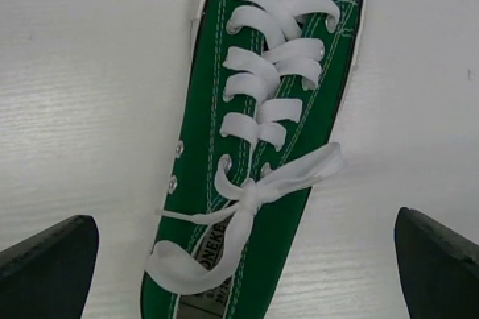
How far am I from the green canvas sneaker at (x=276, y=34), measured at the fingertips?
Options: 3.5cm | 11.9cm | 5.3cm | 8.0cm
-> 11.9cm
